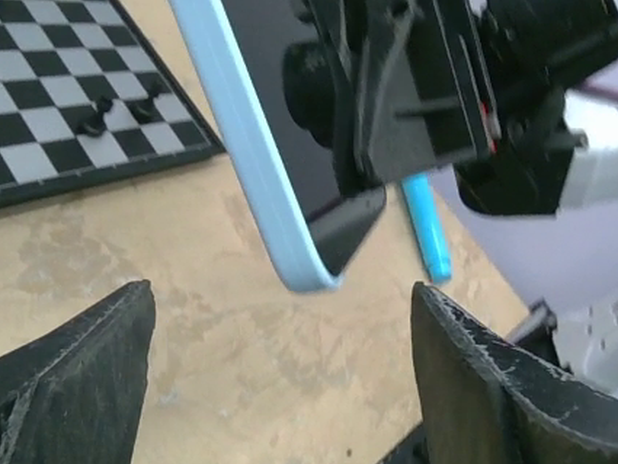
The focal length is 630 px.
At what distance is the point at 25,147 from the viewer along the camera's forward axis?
0.52m

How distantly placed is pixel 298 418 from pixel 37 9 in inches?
18.71

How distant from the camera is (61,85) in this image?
58.0 centimetres

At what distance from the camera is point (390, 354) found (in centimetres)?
66.2

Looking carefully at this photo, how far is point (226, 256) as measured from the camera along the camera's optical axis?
60.6 cm

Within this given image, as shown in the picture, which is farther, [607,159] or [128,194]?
[128,194]

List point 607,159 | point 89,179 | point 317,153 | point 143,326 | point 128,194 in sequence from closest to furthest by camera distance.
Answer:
point 143,326 → point 317,153 → point 607,159 → point 89,179 → point 128,194

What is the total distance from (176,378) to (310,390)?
12.9cm

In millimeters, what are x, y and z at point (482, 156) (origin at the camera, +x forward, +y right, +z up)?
(251, 70, 31)

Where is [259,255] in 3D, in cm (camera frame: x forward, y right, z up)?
(63.2, -4.9, -2.2)

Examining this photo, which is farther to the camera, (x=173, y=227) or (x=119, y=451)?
(x=173, y=227)

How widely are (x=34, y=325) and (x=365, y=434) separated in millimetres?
302

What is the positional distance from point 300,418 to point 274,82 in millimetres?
436

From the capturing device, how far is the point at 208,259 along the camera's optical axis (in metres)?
0.59

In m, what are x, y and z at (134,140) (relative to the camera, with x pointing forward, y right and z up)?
(0.594, -0.167, 0.088)

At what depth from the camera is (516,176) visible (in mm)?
355

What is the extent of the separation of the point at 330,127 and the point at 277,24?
4.2 centimetres

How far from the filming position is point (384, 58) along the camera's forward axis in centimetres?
21.8

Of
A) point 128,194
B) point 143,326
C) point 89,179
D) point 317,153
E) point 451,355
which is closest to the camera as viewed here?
point 451,355

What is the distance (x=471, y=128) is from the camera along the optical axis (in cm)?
25.0

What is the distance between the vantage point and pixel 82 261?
1.676 ft

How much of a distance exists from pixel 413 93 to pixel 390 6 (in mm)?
35

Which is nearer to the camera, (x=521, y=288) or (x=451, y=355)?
(x=451, y=355)
